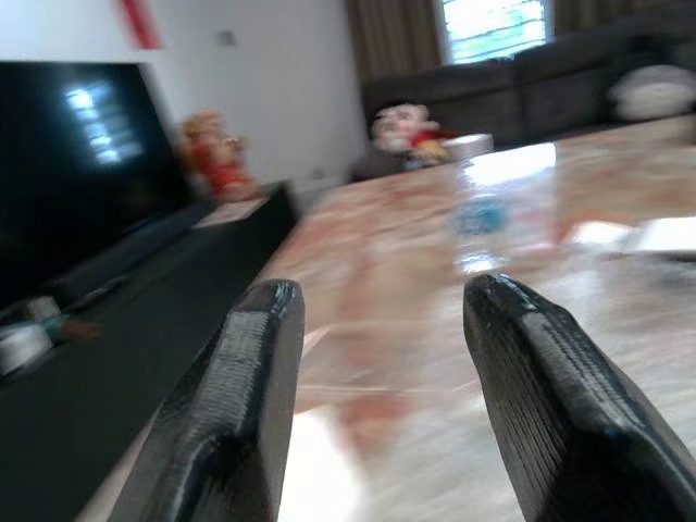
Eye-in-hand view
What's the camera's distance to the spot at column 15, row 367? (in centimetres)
88.2
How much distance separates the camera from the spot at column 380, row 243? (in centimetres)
63.3
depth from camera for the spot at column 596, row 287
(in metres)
0.385
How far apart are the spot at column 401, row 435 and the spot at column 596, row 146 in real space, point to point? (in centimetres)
84.8
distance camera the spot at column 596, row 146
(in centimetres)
89.9
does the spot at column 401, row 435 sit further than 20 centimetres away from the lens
Yes
